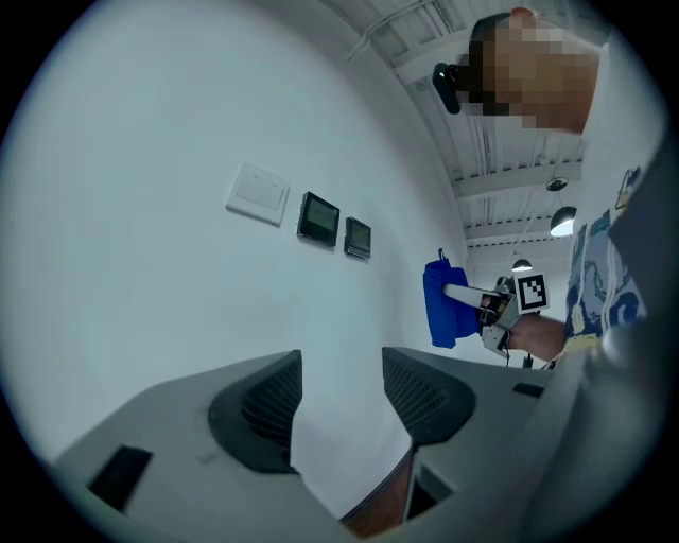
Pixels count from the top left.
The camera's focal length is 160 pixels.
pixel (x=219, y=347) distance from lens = 17 cm
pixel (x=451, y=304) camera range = 26 cm
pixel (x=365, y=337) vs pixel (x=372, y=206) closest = pixel (x=365, y=337)
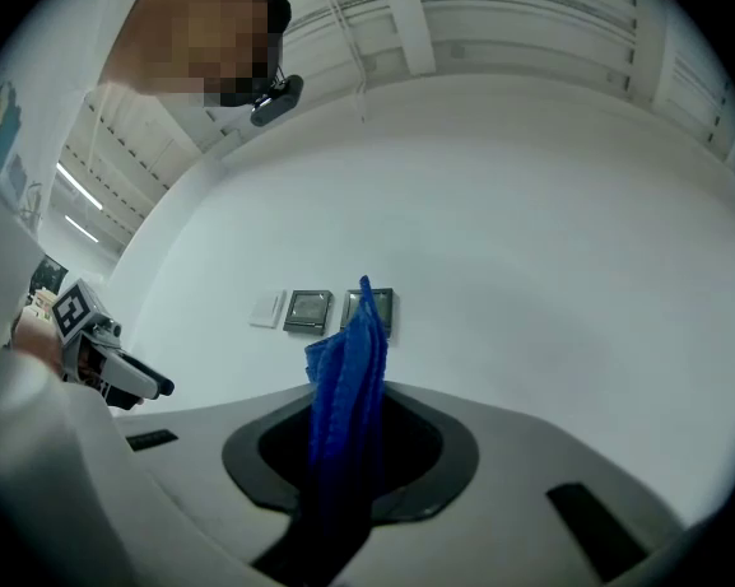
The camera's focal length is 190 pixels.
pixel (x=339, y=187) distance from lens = 53 cm
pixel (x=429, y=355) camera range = 25 cm
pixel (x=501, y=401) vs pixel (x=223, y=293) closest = pixel (x=501, y=401)
